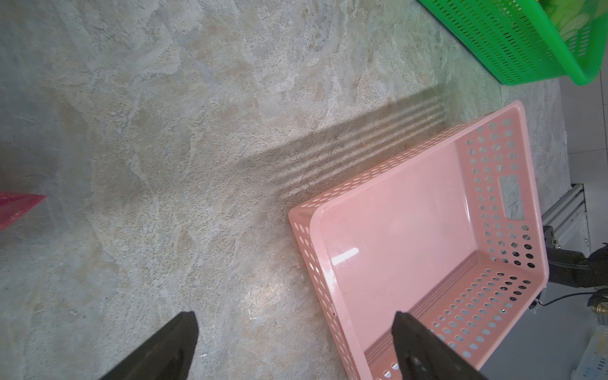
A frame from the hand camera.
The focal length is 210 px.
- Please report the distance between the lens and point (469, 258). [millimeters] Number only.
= 363
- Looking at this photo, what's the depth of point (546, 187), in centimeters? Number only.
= 48.0
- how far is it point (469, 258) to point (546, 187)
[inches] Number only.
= 12.5
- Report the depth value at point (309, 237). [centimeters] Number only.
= 15.9
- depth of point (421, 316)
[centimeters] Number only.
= 30.9
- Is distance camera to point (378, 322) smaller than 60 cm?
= Yes.
